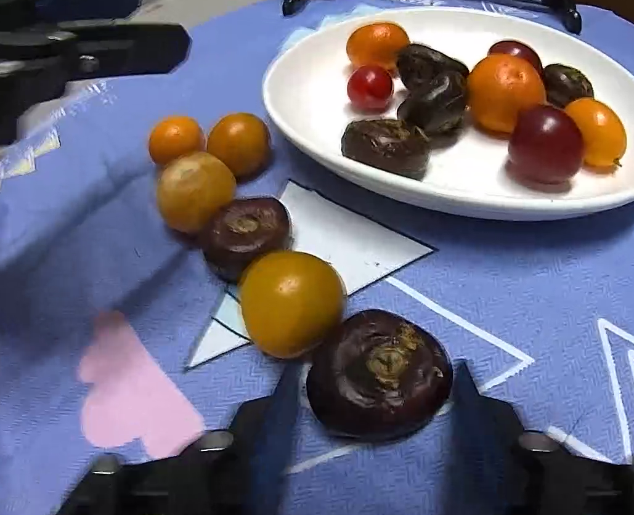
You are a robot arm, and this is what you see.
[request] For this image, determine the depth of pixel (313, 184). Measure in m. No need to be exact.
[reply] About 0.20 m
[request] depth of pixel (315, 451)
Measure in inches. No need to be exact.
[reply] About 4 in
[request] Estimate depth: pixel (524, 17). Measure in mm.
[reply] About 361 mm
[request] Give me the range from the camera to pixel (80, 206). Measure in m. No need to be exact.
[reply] About 0.23 m
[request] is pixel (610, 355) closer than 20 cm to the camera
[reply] Yes
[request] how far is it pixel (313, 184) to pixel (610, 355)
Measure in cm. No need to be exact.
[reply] About 16 cm
